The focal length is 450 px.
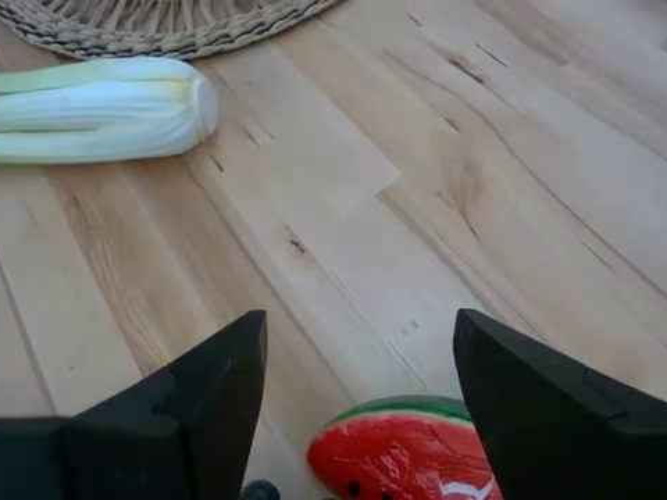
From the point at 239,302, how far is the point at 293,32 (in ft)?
0.661

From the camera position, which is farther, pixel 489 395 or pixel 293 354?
pixel 293 354

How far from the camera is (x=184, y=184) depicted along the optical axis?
270 mm

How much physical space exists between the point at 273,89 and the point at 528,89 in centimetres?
16.0

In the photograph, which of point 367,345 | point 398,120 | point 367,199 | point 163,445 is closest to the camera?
point 163,445

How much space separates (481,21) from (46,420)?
0.342m

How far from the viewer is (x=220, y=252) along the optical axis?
248 millimetres

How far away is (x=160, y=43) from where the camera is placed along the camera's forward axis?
322 mm

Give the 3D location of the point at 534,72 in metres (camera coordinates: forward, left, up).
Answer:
(0.282, -0.125, 0.110)

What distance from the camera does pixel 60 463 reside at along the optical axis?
0.037 m

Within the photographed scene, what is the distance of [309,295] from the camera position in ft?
0.762

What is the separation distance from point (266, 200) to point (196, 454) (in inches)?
8.07

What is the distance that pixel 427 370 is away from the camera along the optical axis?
0.693 feet

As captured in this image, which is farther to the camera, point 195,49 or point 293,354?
point 195,49

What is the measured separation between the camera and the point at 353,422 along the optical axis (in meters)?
0.180

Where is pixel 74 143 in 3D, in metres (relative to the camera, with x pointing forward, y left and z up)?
(0.262, 0.153, 0.063)

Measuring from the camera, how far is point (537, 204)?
24.3 centimetres

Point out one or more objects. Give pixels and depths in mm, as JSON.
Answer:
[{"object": "watermelon slice", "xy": [406, 452], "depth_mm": 172}]
